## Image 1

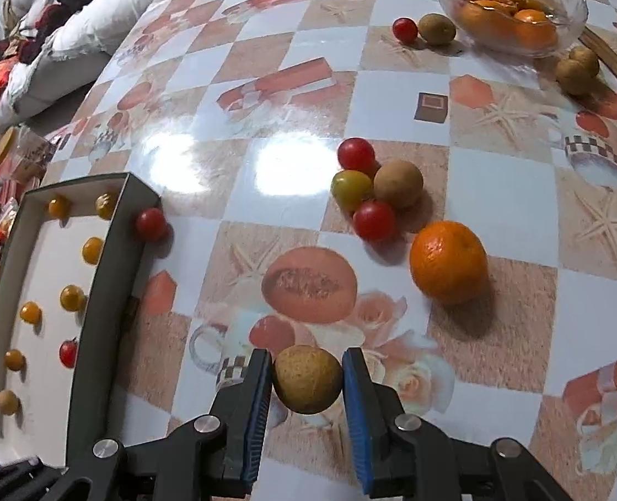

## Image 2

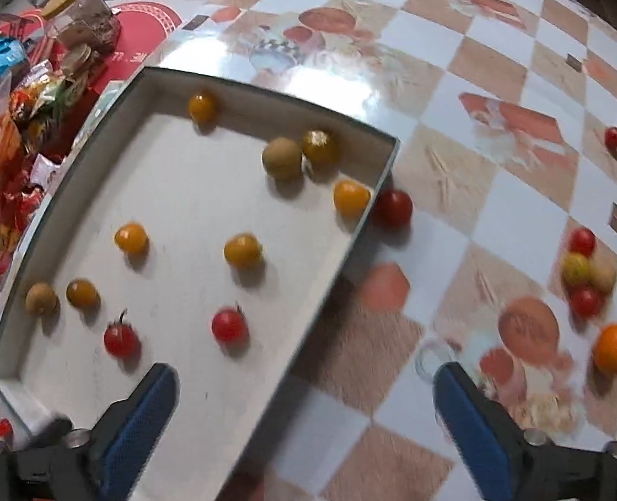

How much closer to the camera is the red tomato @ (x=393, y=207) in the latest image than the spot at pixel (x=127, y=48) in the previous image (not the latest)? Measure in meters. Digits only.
0.193
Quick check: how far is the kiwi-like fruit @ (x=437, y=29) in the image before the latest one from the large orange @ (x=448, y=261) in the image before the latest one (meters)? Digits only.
0.180
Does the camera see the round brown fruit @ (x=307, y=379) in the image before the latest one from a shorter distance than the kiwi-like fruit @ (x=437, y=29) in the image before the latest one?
yes
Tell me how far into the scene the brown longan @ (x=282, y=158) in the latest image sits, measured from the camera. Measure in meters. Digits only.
0.204
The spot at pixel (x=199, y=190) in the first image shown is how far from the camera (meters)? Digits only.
0.229
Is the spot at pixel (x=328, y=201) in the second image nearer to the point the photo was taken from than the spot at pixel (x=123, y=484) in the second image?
no
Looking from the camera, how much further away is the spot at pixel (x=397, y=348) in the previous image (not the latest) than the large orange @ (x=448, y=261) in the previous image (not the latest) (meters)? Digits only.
0.024
